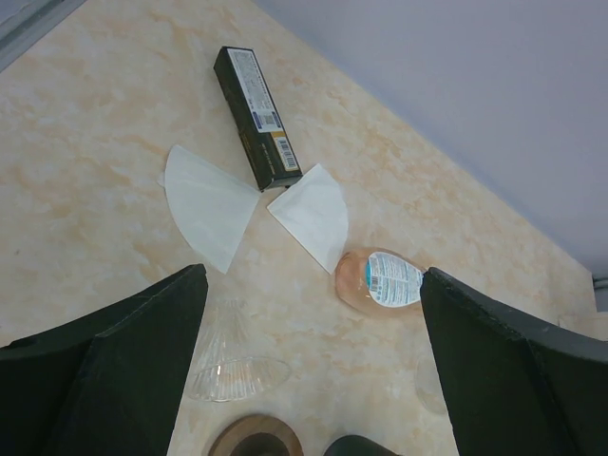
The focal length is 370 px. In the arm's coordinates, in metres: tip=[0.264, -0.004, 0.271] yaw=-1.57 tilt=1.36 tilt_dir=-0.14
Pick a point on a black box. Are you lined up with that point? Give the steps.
Black box: at (271, 156)
Going straight down, the gripper lands at: (167, 349)
Gap right in the image ≈ 0.074 m
Gap up in the image ≈ 0.219 m
Image right, in the arm's axes = (cos(yaw), sin(yaw)) = (cos(-1.57), sin(-1.57)) = (0.001, -1.000)
Image up, in the arm's axes = (-sin(yaw), cos(yaw)) = (1.000, 0.001)
Move = gap right · image right + gap up · image up = 0.074 · (0.001, -1.000) + 0.219 · (1.000, 0.001) = (0.219, -0.074) m
New position = tip + move = (0.264, -0.004) + (0.219, -0.074) = (0.483, -0.078) m
Length of the move = √(0.219² + (-0.074)²) = 0.231 m
Lined up (within 0.02 m)? 0.231 ≥ 0.02, so no
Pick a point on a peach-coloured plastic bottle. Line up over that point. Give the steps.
Peach-coloured plastic bottle: at (378, 282)
Going straight down, the gripper lands at: (167, 349)
Gap right in the image ≈ 0.221 m
Gap up in the image ≈ 0.087 m
Image right, in the arm's axes = (cos(yaw), sin(yaw)) = (cos(-1.57), sin(-1.57)) = (0.001, -1.000)
Image up, in the arm's axes = (-sin(yaw), cos(yaw)) = (1.000, 0.001)
Move = gap right · image right + gap up · image up = 0.221 · (0.001, -1.000) + 0.087 · (1.000, 0.001) = (0.087, -0.221) m
New position = tip + move = (0.264, -0.004) + (0.087, -0.221) = (0.351, -0.225) m
Length of the move = √(0.087² + (-0.221)²) = 0.238 m
Already lined up (within 0.02 m)? 0.238 ≥ 0.02, so no
